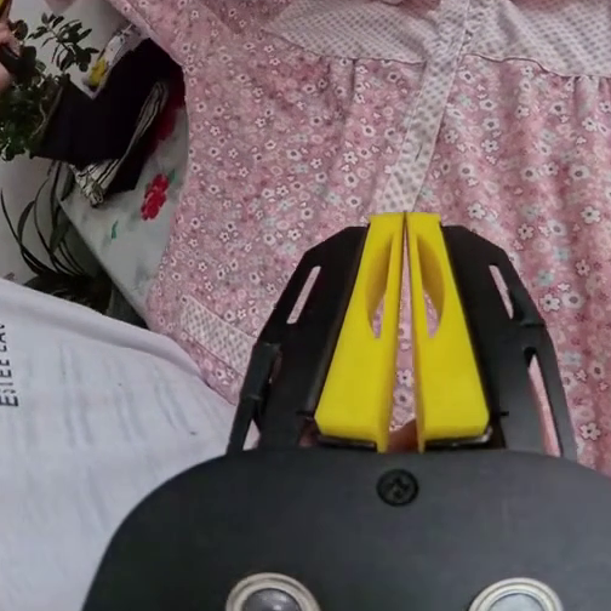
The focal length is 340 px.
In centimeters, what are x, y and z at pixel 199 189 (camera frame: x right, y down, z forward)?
(-13.4, -13.3, 39.7)

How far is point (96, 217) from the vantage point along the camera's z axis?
25.08 inches

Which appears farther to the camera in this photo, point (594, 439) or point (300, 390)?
point (594, 439)

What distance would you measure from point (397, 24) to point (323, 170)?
0.560ft

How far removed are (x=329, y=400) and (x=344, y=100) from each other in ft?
0.982

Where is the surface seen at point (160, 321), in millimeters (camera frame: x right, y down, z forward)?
(-179, 26, 418)

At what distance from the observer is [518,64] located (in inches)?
7.25

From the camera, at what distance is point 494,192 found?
0.200 m

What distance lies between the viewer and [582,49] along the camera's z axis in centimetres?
15.1

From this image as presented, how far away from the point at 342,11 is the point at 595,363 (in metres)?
0.417

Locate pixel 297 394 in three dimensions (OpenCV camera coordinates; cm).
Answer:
(-0.2, 1.9, 7.3)

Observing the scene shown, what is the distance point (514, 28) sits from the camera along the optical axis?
0.603ft

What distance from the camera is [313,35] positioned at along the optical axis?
0.311m

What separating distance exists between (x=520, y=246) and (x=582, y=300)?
0.176 feet

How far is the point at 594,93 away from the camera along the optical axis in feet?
0.489

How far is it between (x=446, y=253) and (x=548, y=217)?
14.6cm

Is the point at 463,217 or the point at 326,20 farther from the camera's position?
the point at 326,20

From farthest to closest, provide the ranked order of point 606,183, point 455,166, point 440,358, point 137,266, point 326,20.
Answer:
1. point 137,266
2. point 326,20
3. point 455,166
4. point 606,183
5. point 440,358

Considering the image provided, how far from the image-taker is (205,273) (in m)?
0.370

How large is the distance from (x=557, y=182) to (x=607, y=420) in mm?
157

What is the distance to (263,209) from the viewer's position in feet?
1.070

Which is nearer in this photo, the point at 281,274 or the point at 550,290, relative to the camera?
the point at 550,290

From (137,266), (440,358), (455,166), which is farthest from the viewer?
(137,266)
